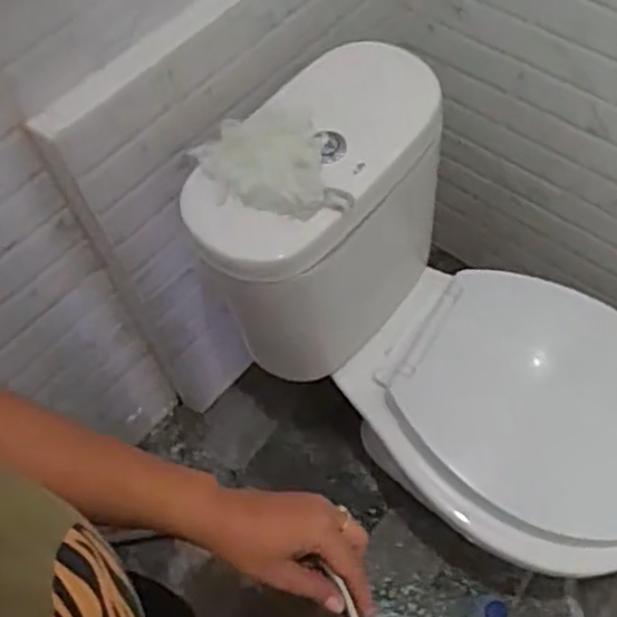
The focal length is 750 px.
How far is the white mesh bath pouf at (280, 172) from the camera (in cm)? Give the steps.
Endpoints: (187, 152), (353, 203)
Physical size ≈ 19.5 cm
Size in the image = √((353 − 187)² + (203 − 152)²) = 174 px
Distance = focal length × physical size / size in the image = 750 × 19.5 / 174 = 84.1 cm
